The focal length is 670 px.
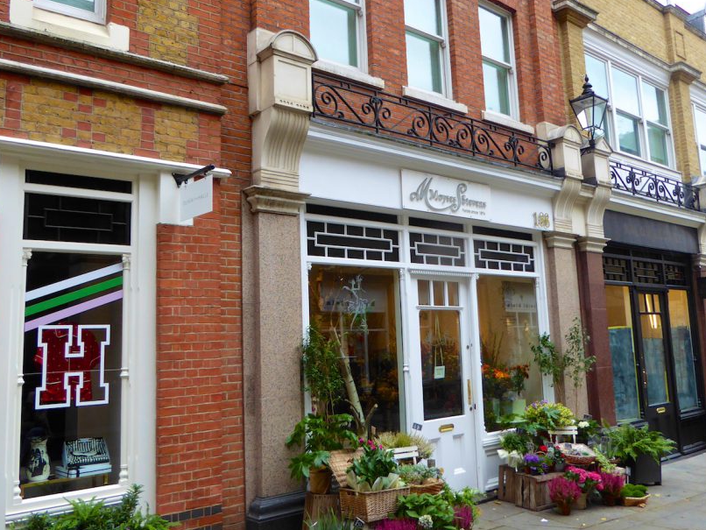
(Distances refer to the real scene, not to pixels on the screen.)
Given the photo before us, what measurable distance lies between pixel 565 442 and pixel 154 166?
6.23 metres

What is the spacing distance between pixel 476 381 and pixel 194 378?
13.3 feet

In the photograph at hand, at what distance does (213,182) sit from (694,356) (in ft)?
35.2

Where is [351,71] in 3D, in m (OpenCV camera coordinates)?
(-0.02, -2.30, 7.91)

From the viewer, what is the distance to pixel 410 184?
8.06 m

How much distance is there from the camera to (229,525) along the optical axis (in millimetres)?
6298

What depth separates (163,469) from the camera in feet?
19.1

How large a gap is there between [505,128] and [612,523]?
535 cm

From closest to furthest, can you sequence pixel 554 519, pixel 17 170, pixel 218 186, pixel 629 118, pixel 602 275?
pixel 17 170
pixel 218 186
pixel 554 519
pixel 602 275
pixel 629 118

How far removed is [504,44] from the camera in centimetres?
1038

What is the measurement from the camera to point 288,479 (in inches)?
257

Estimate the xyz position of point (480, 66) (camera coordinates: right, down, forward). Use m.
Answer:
(1.83, -2.86, 9.60)

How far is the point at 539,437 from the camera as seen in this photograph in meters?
8.70

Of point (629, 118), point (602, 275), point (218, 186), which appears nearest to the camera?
point (218, 186)

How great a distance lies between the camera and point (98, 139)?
5.75 meters

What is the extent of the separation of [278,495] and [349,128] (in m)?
3.86

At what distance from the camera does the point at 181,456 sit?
19.4 ft

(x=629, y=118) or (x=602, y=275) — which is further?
(x=629, y=118)

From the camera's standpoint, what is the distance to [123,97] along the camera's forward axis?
233 inches

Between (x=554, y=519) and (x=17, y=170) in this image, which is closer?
(x=17, y=170)

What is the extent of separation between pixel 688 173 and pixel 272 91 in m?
10.3

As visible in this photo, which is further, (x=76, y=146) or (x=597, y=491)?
(x=597, y=491)

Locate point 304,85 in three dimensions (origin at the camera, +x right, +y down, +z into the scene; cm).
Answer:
(-50, -185, 688)
